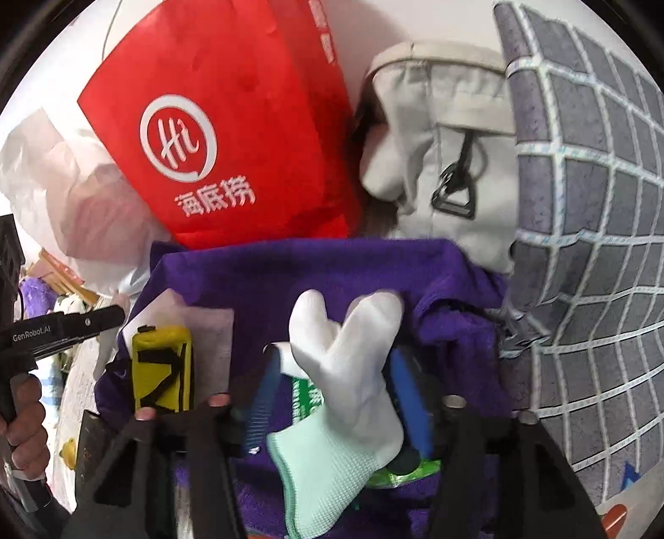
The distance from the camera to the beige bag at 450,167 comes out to 15.6 cm.
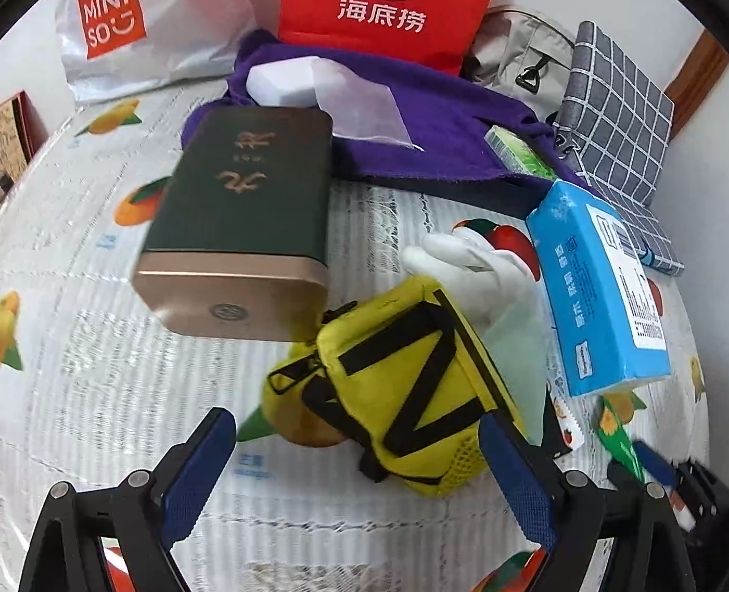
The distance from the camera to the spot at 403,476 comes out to 12.7 cm.
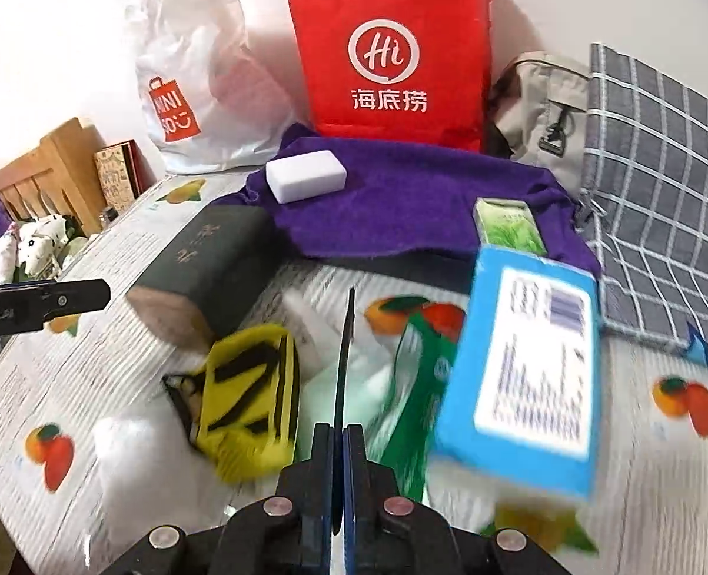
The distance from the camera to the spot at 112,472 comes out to 19.9 cm.
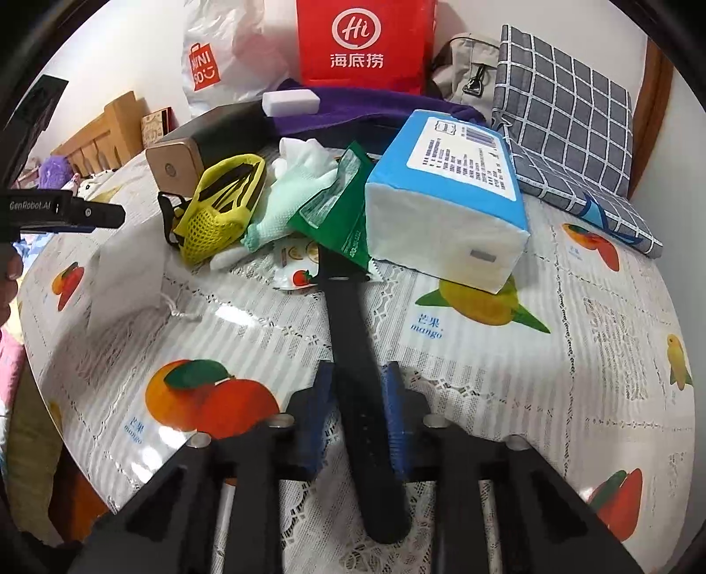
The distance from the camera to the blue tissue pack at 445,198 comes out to 11.9 cm.
